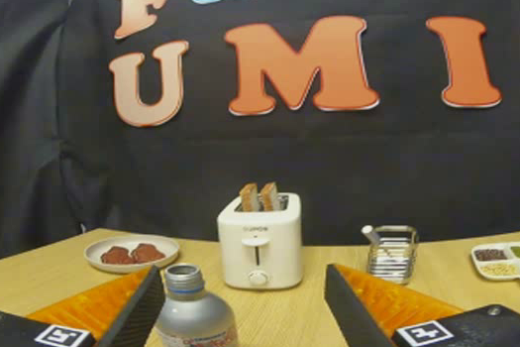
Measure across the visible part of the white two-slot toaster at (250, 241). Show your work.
Real size ≈ 12.2 cm
Edge pixels: (220, 243), (301, 240)
Size in the image = √((301 - 220)² + (243 - 240)²) = 81 px
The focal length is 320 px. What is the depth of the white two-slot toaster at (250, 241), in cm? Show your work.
Distance from the camera = focal length × real size / size in the image = 320 × 12.2 / 81 = 48.2 cm
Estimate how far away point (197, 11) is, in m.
0.81
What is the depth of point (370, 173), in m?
0.69
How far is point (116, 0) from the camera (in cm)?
91.0
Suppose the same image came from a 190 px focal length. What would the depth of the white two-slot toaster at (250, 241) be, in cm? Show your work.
Distance from the camera = focal length × real size / size in the image = 190 × 12.2 / 81 = 28.6 cm
